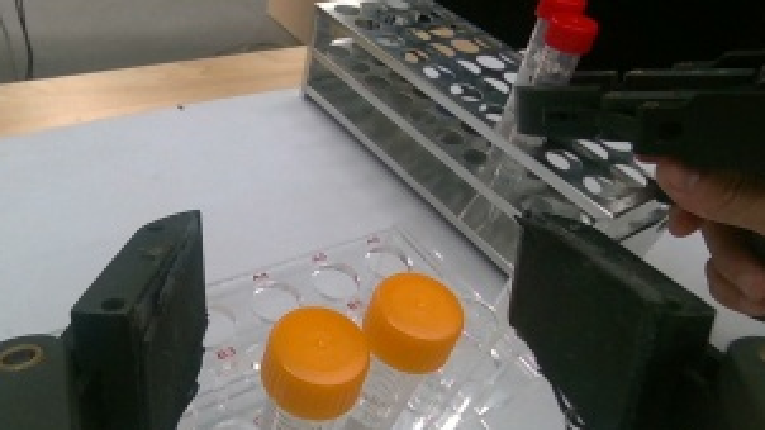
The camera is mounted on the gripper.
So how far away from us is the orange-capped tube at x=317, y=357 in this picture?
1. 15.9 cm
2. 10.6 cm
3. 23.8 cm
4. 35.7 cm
2. 10.6 cm
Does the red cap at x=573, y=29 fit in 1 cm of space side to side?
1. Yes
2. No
2. No
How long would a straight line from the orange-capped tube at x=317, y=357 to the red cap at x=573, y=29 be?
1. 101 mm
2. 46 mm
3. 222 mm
3. 222 mm
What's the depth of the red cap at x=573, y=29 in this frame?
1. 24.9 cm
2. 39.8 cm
1. 24.9 cm
